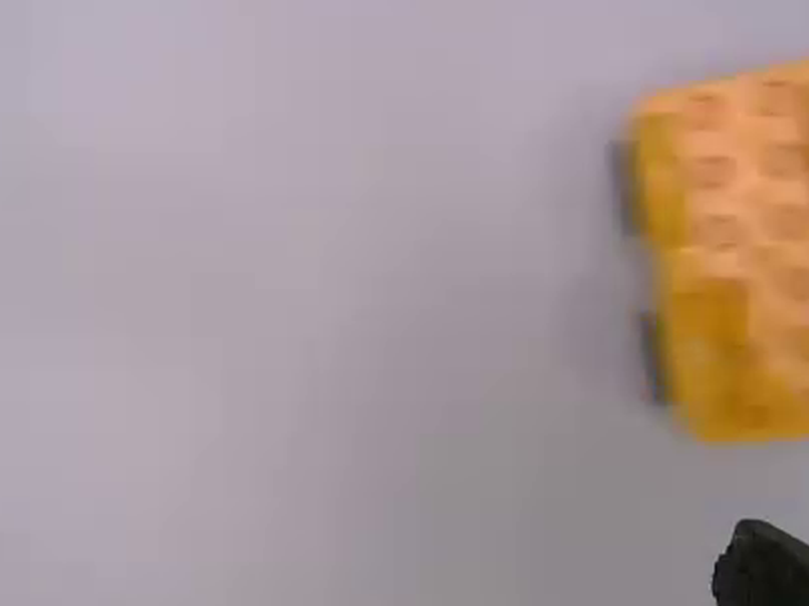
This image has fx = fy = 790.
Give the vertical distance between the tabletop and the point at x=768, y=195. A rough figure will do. Its height is 24 mm.
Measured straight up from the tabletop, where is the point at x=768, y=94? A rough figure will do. Its height is 23 mm.
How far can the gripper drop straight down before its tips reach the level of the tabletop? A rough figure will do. The tips are 149 mm up.
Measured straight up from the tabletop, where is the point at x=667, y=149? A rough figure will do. Its height is 22 mm.
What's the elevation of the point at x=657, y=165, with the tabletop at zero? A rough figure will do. Its height is 21 mm.
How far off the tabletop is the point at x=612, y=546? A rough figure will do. It's 0 mm up.
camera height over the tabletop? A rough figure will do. It's 234 mm up.
